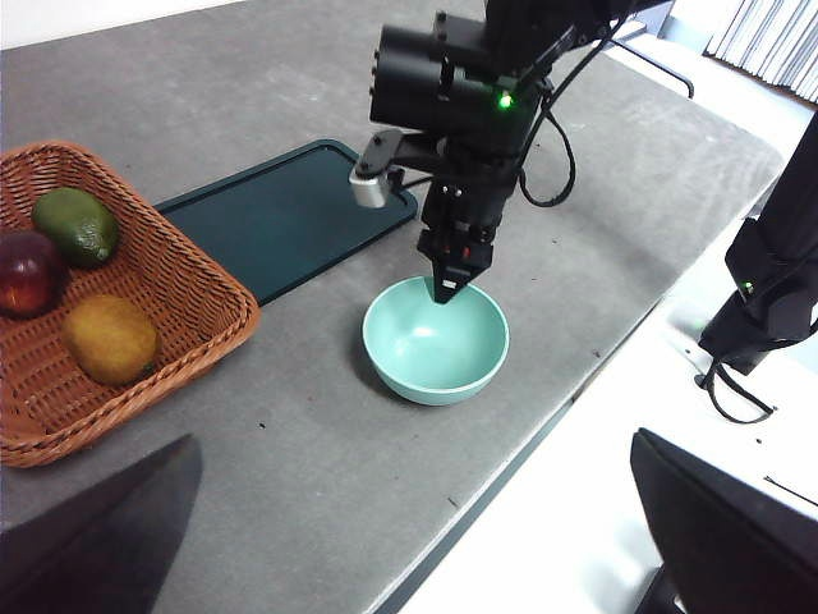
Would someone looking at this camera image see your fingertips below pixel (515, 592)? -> Nope
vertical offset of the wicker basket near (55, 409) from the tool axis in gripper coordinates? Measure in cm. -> 14.7 cm down
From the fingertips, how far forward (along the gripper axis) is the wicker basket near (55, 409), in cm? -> Roughly 26.7 cm
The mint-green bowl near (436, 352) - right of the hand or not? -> Yep
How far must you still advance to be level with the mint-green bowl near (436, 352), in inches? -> Roughly 14.8 in
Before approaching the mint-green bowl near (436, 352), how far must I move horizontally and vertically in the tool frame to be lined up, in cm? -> 1.5 cm right and 15.2 cm down
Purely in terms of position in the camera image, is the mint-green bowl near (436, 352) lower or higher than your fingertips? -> Higher
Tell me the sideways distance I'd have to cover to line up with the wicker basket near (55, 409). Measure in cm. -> 26.5 cm left
